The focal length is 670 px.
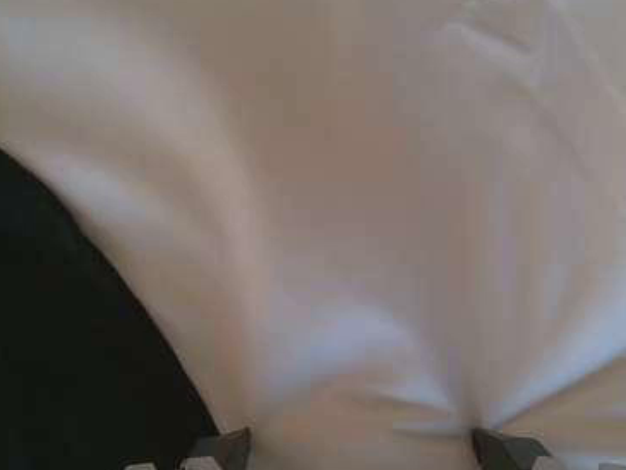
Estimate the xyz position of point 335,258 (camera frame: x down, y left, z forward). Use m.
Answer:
(0.008, -0.008, 0.229)

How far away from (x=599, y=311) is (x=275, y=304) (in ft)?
0.346

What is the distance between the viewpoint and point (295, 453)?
21.6 centimetres

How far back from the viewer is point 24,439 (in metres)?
0.227

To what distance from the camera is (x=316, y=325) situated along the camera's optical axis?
8.89 inches

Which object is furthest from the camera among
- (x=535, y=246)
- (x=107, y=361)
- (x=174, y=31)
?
(x=174, y=31)

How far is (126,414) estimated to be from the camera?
0.735ft

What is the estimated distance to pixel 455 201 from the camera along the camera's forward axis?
0.720 ft

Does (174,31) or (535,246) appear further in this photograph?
(174,31)

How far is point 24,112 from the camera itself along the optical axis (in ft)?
0.956

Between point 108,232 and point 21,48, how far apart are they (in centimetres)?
11.2

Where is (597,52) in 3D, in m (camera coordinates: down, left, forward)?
(-0.060, -0.095, 0.226)

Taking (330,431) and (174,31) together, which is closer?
(330,431)

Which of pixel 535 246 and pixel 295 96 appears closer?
pixel 535 246

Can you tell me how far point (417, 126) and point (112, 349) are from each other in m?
0.131

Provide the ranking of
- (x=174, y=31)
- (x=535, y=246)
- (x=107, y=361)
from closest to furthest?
(x=535, y=246) → (x=107, y=361) → (x=174, y=31)

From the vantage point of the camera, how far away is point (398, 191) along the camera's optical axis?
22.5 cm

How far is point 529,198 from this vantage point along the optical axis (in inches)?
8.50

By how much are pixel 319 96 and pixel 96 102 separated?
9.6 cm

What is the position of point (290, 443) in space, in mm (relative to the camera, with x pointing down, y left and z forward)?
(69, 7, 217)

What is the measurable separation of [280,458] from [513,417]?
0.076m

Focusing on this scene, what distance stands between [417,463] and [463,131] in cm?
11.0

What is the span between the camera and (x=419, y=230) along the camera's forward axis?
22.1 cm
